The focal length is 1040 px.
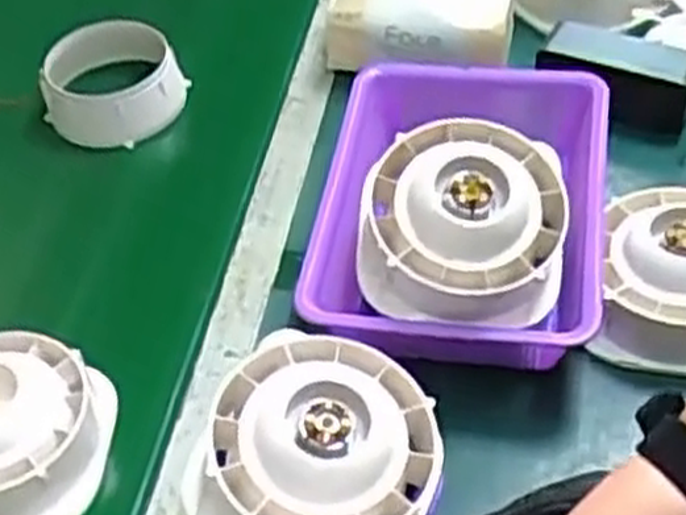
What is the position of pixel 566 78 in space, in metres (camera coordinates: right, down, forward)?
(0.176, -0.141, 0.826)

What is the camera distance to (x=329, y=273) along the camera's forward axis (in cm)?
73.0

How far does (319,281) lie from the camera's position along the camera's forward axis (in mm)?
717

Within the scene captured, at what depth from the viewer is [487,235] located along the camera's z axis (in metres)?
0.66

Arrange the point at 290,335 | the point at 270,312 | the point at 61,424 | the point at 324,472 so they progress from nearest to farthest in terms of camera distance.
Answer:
1. the point at 324,472
2. the point at 290,335
3. the point at 61,424
4. the point at 270,312

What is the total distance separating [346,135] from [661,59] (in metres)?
0.27

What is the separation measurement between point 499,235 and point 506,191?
0.03m

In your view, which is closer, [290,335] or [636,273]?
[290,335]

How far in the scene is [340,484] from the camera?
557 millimetres

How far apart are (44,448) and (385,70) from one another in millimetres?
400

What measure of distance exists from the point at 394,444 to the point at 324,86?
463mm

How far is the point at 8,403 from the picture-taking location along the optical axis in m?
0.67

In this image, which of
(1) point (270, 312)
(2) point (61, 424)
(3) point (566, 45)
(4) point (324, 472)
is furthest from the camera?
(3) point (566, 45)

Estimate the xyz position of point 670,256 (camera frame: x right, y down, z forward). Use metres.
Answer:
(0.219, -0.001, 0.700)

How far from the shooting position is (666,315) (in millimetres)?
686

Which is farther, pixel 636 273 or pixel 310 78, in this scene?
pixel 310 78

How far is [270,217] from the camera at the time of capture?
850mm

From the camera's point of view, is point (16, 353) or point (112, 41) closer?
point (16, 353)

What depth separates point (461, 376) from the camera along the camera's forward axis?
0.72 metres

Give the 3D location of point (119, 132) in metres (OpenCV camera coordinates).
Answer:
(-0.199, -0.111, 0.920)

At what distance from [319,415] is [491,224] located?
175 millimetres

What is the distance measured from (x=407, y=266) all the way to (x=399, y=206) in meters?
0.04

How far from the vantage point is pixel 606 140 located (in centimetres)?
85.3
